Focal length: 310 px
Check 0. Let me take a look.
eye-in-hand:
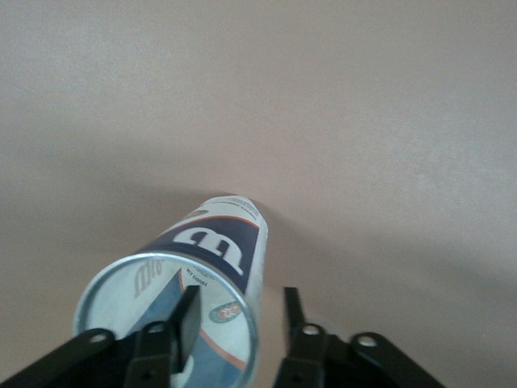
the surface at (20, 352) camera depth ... 360 mm
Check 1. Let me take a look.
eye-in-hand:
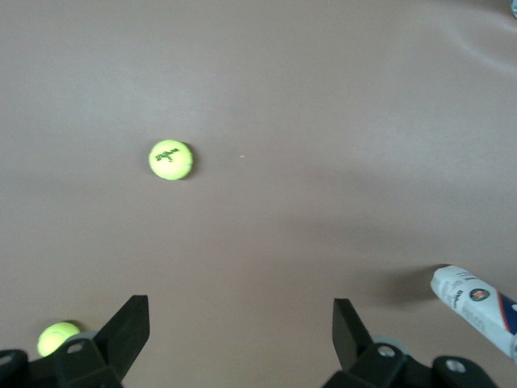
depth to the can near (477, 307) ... 493 mm
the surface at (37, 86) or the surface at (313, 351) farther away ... The surface at (313, 351)
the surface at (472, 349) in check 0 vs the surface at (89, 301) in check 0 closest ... The surface at (89, 301) in check 0
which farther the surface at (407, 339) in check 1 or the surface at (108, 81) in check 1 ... The surface at (407, 339) in check 1
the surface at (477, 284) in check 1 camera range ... 533 mm
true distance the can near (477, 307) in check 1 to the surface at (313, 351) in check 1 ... 319 mm
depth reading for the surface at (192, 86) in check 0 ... 313 mm
